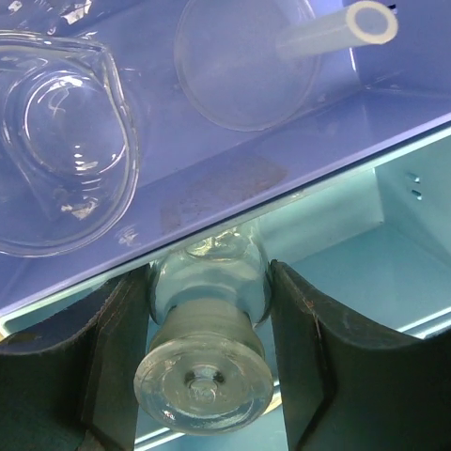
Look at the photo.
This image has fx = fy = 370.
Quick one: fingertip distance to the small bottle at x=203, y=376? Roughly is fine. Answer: ~5 centimetres
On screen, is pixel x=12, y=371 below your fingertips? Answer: yes
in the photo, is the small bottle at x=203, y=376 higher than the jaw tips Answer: no
